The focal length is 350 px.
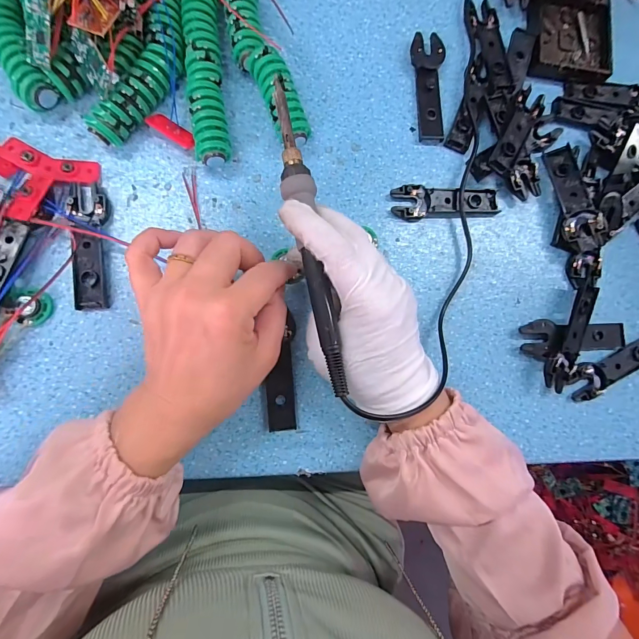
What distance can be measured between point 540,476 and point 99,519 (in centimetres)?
57.2

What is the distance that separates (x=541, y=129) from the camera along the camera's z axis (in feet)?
1.015

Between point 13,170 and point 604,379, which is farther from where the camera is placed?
point 604,379

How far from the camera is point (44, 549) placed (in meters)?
0.173

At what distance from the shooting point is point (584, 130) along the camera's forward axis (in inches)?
12.26

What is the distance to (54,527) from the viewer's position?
17.4cm

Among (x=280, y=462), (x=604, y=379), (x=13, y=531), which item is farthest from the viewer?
(x=604, y=379)

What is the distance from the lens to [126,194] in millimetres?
265

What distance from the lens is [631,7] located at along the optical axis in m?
0.334

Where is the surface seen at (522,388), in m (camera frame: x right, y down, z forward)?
(0.166, 0.056, 0.287)

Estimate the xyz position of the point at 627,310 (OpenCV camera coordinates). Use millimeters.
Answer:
(268, -8, 305)

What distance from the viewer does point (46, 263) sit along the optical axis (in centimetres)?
25.4

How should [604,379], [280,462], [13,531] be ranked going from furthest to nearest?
[604,379], [280,462], [13,531]

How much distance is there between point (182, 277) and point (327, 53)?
0.239m

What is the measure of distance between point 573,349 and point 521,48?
0.262m

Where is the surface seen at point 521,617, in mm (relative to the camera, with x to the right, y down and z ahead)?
(118, 174, 205)

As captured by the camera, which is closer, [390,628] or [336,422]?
[390,628]

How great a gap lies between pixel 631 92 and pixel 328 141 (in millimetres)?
284

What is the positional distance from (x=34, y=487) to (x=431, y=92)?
38.6cm

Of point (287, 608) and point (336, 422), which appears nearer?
point (287, 608)

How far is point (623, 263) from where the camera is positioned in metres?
0.308

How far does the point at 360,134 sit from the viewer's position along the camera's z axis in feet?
0.958

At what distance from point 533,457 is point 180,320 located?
286 mm
